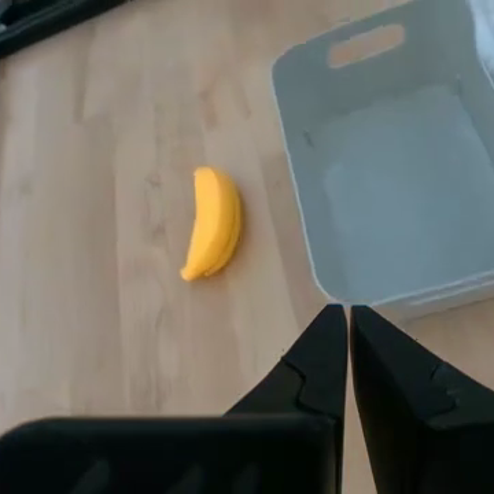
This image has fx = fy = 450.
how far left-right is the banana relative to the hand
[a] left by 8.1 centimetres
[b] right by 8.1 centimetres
a
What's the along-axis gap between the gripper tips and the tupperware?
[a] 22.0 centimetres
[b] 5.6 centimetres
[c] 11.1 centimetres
a
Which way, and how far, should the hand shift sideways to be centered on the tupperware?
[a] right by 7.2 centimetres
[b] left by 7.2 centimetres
a
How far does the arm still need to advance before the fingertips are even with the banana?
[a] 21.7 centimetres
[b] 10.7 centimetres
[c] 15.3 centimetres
a
